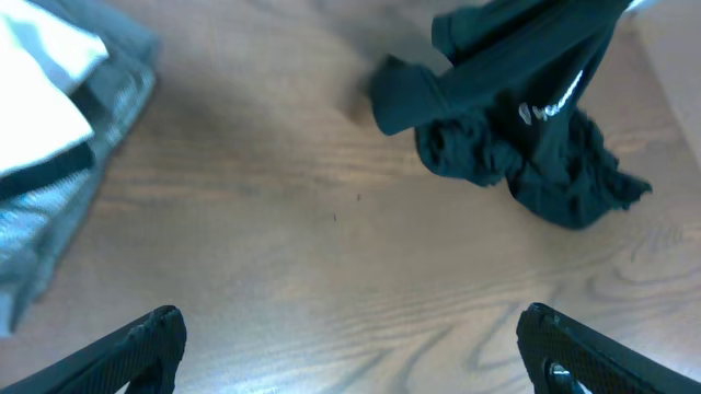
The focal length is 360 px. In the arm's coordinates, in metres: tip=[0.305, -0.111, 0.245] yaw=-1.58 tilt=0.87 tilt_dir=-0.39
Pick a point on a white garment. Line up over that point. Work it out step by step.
White garment: at (52, 54)
Where the gripper would land: (234, 320)
Error right in the picture ≈ -0.148 m
Error up in the picture ≈ 0.170 m
Picture right, in the arm's axes = (cos(yaw), sin(yaw)) = (cos(-1.58), sin(-1.58)) = (-0.009, -1.000)
Picture up, in the arm's axes = (-sin(yaw), cos(yaw)) = (1.000, -0.009)
Move = error right × picture right + error up × picture up = -0.148 × (-0.009, -1.000) + 0.170 × (1.000, -0.009) = (0.171, 0.146) m
Target = tip + move = (0.305, -0.111) + (0.171, 0.146) = (0.476, 0.035) m
Length of the move = √(0.171² + 0.146²) = 0.225 m
Lined up to begin with (within 0.02 m)? 0.225 ≥ 0.02, so no
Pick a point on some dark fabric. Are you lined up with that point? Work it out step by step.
Dark fabric: at (39, 175)
Where the gripper would land: (234, 320)
Error right in the picture ≈ -0.136 m
Error up in the picture ≈ 0.085 m
Picture right, in the arm's axes = (cos(yaw), sin(yaw)) = (cos(-1.58), sin(-1.58)) = (-0.009, -1.000)
Picture up, in the arm's axes = (-sin(yaw), cos(yaw)) = (1.000, -0.009)
Move = error right × picture right + error up × picture up = -0.136 × (-0.009, -1.000) + 0.085 × (1.000, -0.009) = (0.086, 0.135) m
Target = tip + move = (0.305, -0.111) + (0.086, 0.135) = (0.391, 0.024) m
Length of the move = √(0.086² + 0.135²) = 0.160 m
Lined up (within 0.02 m)? 0.160 ≥ 0.02, so no
